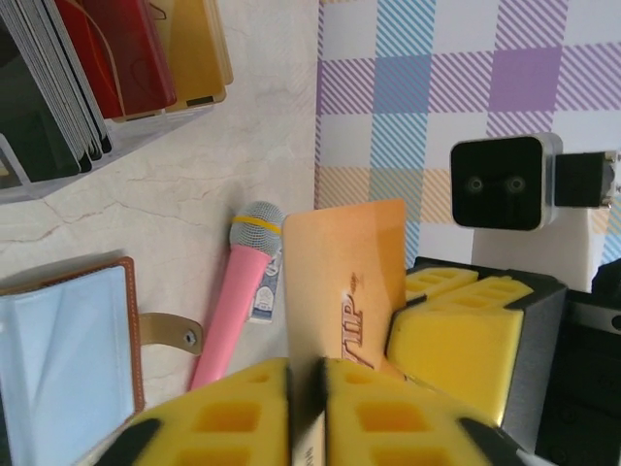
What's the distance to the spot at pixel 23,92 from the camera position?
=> 117 millimetres.
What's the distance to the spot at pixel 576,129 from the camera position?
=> 537 millimetres.
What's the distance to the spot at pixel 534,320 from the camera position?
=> 118 millimetres.
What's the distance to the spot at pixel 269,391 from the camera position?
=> 71 millimetres.
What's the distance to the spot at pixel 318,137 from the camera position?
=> 657 millimetres.
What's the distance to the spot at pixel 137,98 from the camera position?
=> 159 millimetres.
